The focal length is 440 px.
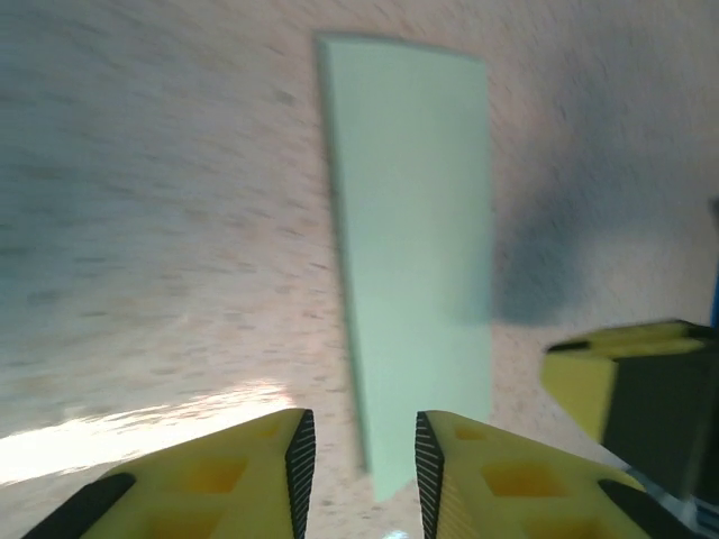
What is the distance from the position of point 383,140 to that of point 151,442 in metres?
0.14

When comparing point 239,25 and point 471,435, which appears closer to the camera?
point 471,435

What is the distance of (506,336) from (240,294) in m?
0.17

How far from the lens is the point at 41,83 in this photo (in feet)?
0.37

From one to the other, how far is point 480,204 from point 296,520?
0.612ft

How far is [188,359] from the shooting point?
145 millimetres

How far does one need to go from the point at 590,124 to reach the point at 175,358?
0.937 ft

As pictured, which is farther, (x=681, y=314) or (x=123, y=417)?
(x=681, y=314)

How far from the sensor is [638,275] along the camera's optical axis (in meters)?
0.37

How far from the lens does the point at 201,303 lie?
14.5 cm

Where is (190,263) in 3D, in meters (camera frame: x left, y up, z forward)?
(0.055, 0.002, 0.141)

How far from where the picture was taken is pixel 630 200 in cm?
34.1

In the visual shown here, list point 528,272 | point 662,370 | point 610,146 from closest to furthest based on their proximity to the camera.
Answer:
1. point 662,370
2. point 528,272
3. point 610,146

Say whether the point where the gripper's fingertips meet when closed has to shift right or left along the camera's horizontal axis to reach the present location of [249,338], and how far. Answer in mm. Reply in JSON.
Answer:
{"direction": "left", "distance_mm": 41}

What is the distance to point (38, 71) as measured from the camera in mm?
111

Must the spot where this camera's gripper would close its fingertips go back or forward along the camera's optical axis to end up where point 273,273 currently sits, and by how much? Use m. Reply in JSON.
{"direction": "forward", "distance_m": 0.067}

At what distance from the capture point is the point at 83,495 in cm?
5.7

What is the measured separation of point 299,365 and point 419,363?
0.07 metres

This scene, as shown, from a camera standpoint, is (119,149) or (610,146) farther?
(610,146)

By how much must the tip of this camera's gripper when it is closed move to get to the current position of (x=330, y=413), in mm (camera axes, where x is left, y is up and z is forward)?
(13, -27, 92)

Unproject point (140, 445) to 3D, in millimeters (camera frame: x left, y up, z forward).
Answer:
(70, -57, 139)

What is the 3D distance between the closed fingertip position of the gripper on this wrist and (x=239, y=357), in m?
0.08

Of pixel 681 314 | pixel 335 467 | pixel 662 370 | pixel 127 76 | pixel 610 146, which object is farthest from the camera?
pixel 681 314

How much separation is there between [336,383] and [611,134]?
0.875 feet

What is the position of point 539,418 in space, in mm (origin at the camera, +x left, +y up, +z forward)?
(-123, -102, 296)

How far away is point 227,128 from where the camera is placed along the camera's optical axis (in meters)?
0.14

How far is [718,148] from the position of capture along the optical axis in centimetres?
45.6
